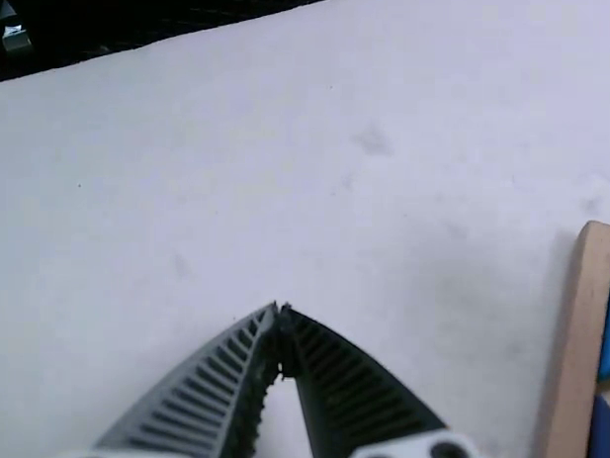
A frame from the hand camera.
Is the distance from the camera to the spot at pixel x=211, y=389 greater than the distance to the spot at pixel x=374, y=293?
No
Is the distance from the camera to the spot at pixel x=446, y=269 greater than the distance to the spot at pixel x=533, y=78?
No
Is the distance from the camera to the spot at pixel x=492, y=206 greater than the distance to the spot at pixel x=77, y=101?
No
how far away is the spot at pixel x=266, y=25 from the camera in this shot
25.7 centimeters
The spot at pixel x=374, y=293 is how far from the spot at pixel x=446, y=269?
2.9 centimeters
What distance separates the spot at pixel x=266, y=25 from the spot at pixel x=77, y=101?
11.1 centimeters
Let me check the distance from the spot at pixel x=492, y=206 to the spot at pixel x=533, y=78.
8.6 centimeters
